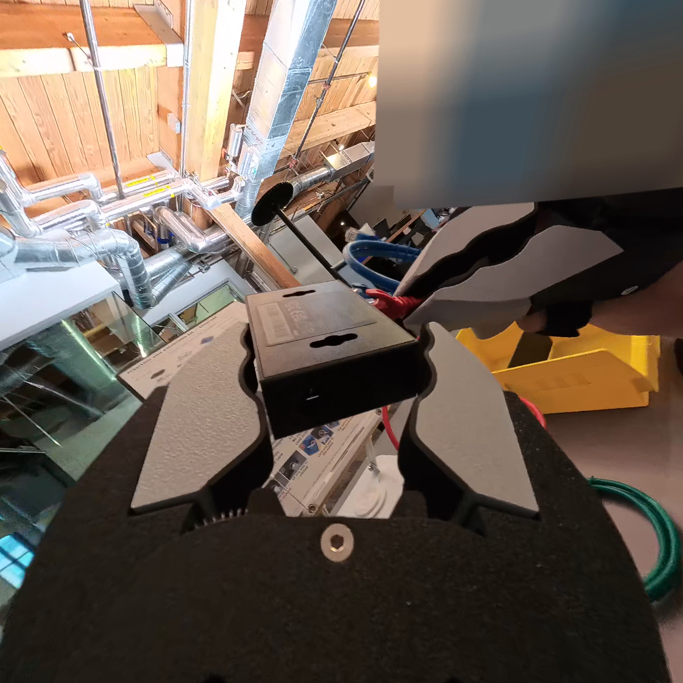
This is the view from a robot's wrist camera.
Is the surface at [680, 346] less than 670 mm out from the lens? Answer: yes
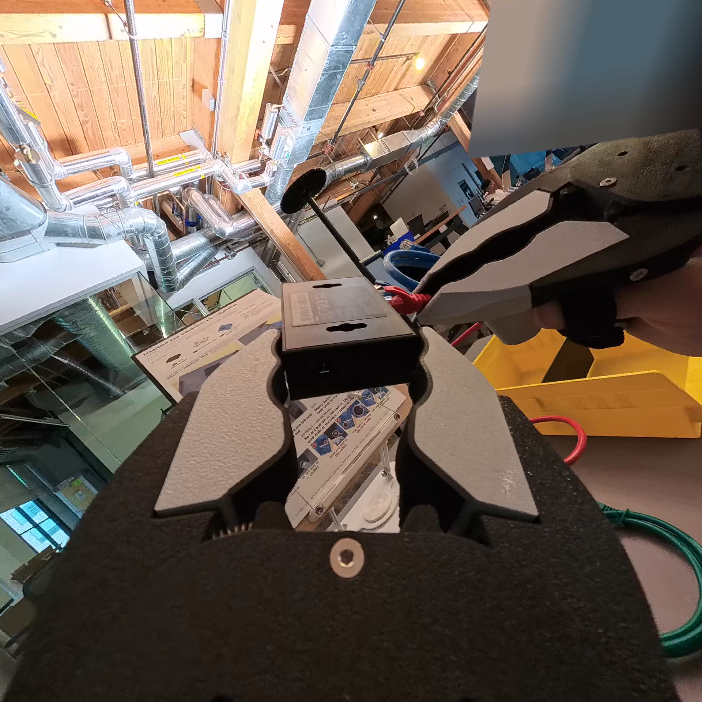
Is the surface at [80, 53] less than 4000 mm out from the lens? Answer: yes
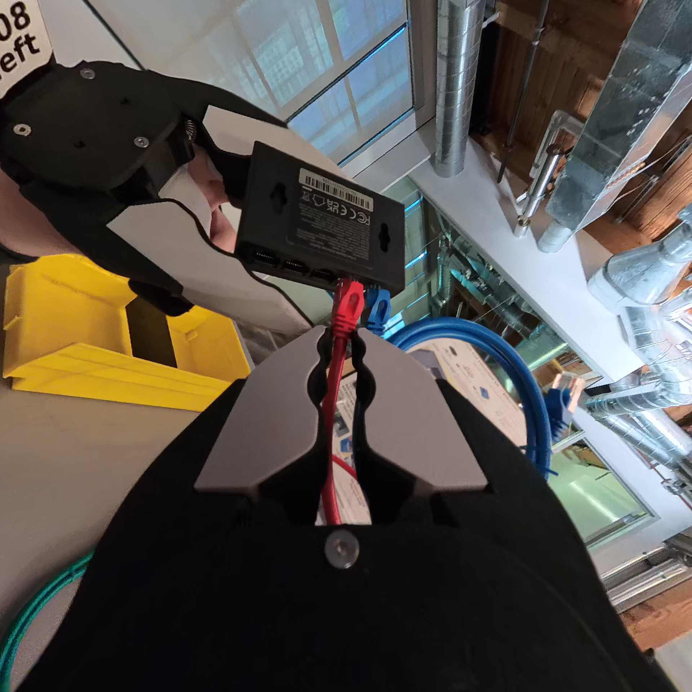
Is the surface at [506, 382] less than 2000 mm out from the lens? Answer: no
